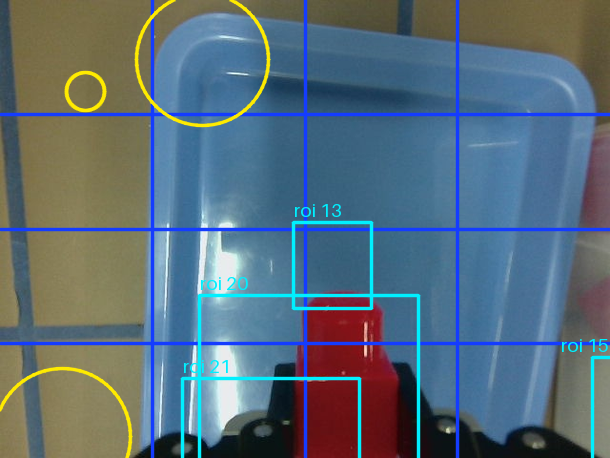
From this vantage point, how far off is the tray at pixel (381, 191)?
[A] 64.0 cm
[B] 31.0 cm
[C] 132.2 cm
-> [B]
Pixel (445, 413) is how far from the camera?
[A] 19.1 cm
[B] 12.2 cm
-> [B]
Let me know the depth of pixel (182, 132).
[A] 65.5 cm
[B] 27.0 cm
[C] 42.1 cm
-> [B]
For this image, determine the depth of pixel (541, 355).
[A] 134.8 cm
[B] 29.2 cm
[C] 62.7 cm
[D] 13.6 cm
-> [B]
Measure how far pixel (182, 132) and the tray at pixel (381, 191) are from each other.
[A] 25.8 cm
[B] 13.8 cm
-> [B]
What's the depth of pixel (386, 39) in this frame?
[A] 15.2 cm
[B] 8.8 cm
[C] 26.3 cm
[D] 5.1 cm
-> [C]
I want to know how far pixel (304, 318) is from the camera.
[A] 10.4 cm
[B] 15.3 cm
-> [B]
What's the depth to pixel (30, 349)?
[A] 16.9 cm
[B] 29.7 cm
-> [B]
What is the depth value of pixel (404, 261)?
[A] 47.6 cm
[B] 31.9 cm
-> [B]
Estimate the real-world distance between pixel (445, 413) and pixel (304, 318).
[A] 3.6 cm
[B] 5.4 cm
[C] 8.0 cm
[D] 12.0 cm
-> [B]
